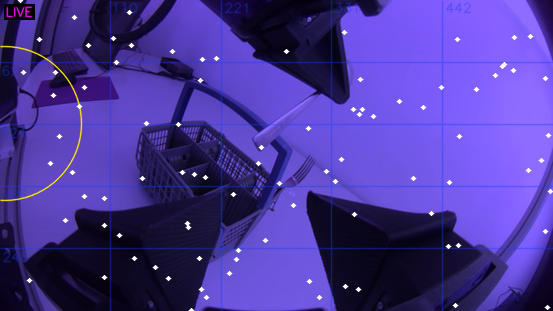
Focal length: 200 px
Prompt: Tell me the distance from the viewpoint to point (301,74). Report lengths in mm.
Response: 123

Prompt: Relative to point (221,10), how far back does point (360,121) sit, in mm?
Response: 565

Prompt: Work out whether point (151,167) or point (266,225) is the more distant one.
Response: point (266,225)

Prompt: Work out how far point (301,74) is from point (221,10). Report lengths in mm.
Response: 67

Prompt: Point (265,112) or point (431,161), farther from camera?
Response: point (265,112)

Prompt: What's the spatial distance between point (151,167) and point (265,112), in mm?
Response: 653

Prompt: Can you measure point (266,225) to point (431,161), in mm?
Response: 615

